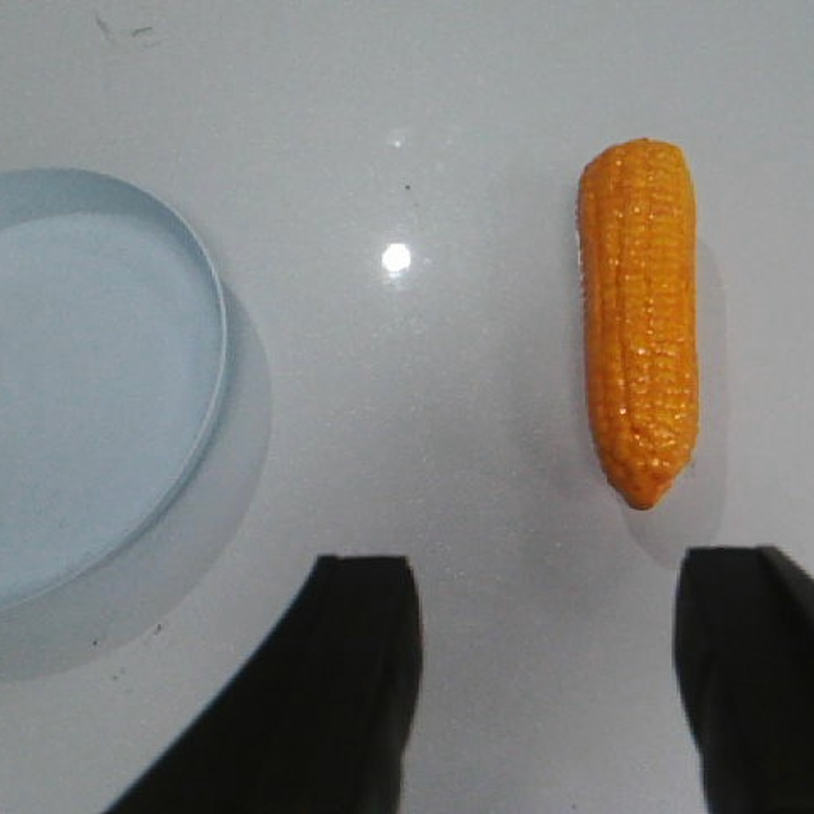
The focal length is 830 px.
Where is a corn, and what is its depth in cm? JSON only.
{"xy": [638, 204], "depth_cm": 29.2}
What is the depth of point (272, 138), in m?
0.371
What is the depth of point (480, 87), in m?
0.371
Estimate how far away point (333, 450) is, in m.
0.318
